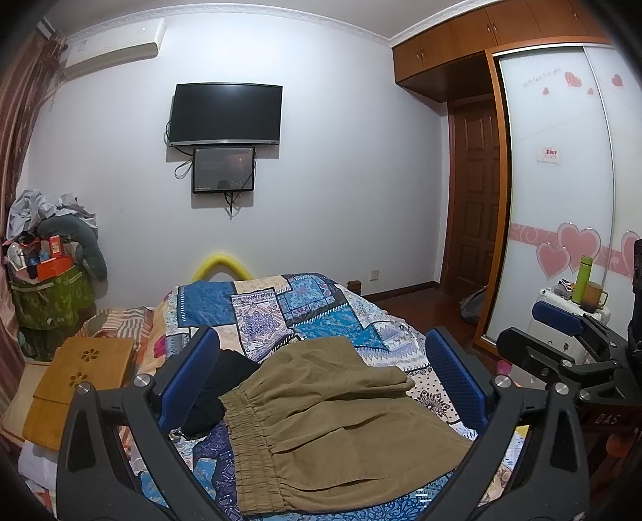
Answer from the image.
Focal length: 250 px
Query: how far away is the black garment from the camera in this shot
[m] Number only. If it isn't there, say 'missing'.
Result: 0.47
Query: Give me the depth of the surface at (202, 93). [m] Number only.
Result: 1.16
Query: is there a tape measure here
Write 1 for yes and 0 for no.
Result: 0
